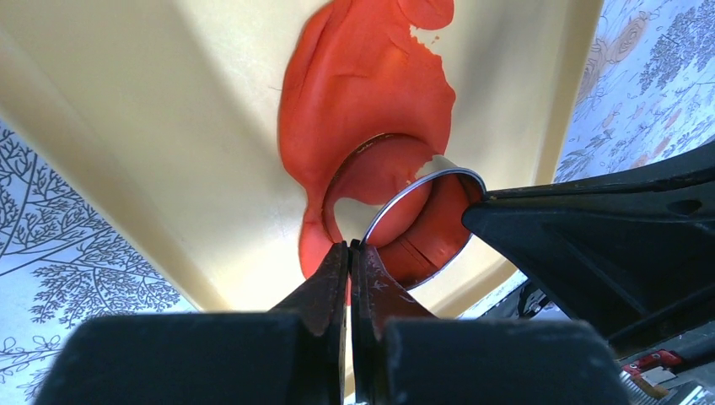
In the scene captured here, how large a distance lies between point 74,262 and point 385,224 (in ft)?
0.41

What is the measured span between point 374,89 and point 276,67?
0.04 metres

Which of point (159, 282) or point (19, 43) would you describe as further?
point (159, 282)

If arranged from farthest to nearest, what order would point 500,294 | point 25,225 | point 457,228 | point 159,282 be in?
1. point 500,294
2. point 457,228
3. point 159,282
4. point 25,225

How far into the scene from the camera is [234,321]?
0.03m

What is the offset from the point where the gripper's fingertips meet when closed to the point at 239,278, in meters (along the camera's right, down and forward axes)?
(-0.051, 0.013, 0.012)

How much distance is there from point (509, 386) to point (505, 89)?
0.601ft

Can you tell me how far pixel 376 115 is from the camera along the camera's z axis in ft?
0.48

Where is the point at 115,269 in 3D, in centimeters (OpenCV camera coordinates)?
(-8.7, 2.3, 12.9)

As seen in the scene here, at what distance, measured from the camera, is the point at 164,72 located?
101 millimetres

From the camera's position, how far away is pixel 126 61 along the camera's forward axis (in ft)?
0.31

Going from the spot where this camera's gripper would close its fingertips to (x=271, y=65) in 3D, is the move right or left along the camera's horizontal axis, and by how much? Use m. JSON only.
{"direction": "left", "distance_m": 0.026}

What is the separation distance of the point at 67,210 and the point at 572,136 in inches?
11.47

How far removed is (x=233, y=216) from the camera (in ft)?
0.46

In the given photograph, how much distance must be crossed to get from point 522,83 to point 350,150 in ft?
0.35

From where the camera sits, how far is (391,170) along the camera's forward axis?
152mm

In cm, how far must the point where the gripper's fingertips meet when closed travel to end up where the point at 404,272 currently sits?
4.3

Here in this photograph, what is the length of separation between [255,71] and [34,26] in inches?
2.06

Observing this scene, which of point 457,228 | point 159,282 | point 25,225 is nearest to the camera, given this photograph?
point 25,225

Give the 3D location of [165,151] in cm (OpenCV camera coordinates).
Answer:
(-6.1, -1.7, 11.3)

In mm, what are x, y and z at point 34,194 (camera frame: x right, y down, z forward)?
(-93, -3, 102)

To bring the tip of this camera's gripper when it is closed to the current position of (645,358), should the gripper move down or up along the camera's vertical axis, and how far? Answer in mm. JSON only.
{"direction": "down", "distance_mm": 40}

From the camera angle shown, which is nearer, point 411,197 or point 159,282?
point 159,282

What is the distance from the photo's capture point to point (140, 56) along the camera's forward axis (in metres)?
0.10

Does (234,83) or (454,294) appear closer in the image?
(234,83)

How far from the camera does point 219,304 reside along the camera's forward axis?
0.16 meters

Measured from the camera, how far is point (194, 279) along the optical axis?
149 millimetres
